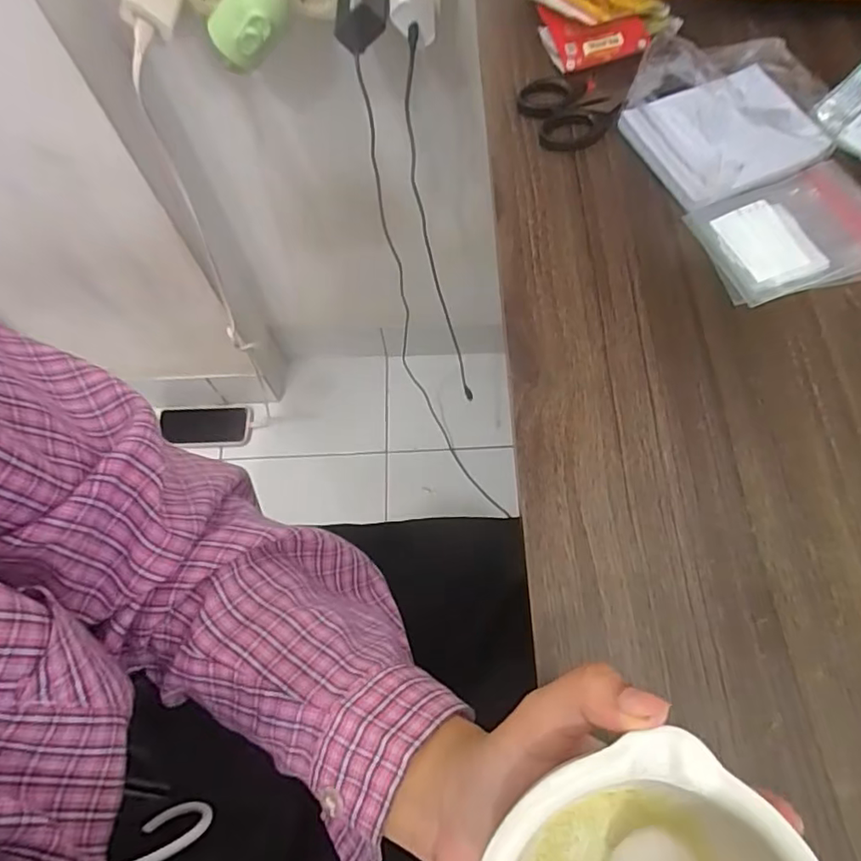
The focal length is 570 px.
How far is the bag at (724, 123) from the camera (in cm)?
35.1
